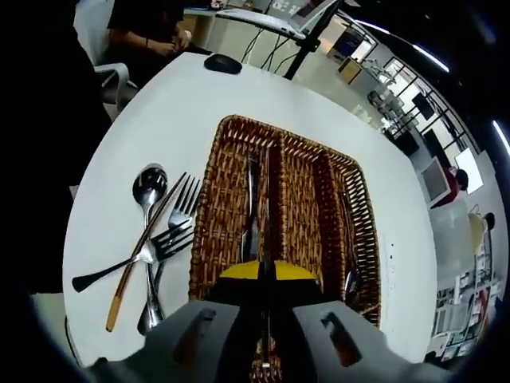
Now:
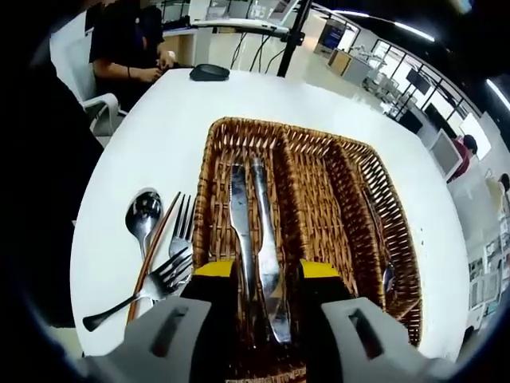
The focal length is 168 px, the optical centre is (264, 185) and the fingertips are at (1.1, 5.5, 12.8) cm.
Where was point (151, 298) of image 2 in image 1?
[147, 262]
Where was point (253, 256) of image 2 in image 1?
[238, 236]
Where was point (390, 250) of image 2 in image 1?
[358, 255]
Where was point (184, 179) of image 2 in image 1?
[189, 161]
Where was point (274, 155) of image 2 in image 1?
[270, 154]
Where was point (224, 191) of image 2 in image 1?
[223, 177]
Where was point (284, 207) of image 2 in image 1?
[271, 200]
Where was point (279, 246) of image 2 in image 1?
[262, 231]
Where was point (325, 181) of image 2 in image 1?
[310, 184]
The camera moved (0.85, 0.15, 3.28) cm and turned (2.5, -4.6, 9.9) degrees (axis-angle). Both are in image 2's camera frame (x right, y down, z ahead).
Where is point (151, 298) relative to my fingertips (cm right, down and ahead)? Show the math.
Match in image 1: (147, 262)
Lens distortion: too large to triangulate
Estimated depth ≈ 10.3 cm
Right of the camera ≈ -10.6 cm
Down from the camera ≈ 10.6 cm
Offset = (right, down, depth) - fingertips = (-10.6, 10.6, 10.3) - (1.1, 5.5, 12.8) = (-11.7, 5.1, -2.5) cm
Between the fingers? no
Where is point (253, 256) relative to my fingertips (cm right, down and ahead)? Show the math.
Match in image 1: (238, 236)
Lens distortion: too large to triangulate
Estimated depth ≈ 15.4 cm
Right of the camera ≈ -1.2 cm
Down from the camera ≈ 6.9 cm
Offset = (right, down, depth) - fingertips = (-1.2, 6.9, 15.4) - (1.1, 5.5, 12.8) = (-2.3, 1.4, 2.6) cm
Between the fingers? no
